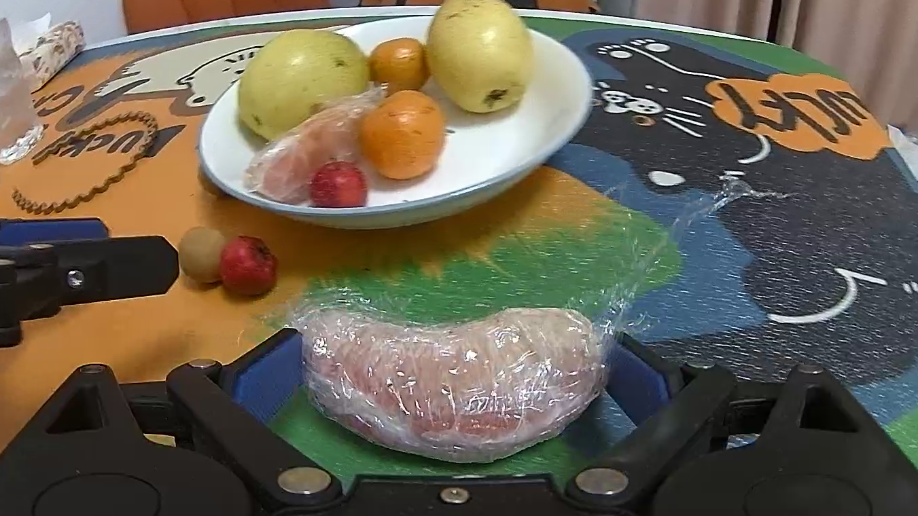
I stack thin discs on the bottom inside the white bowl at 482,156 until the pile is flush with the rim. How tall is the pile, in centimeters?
3.4 cm.

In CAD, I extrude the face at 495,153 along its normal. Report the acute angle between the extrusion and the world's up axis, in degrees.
8 deg.

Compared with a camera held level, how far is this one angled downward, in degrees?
46 deg.

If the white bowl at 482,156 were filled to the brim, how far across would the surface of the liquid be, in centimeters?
18.9 cm.

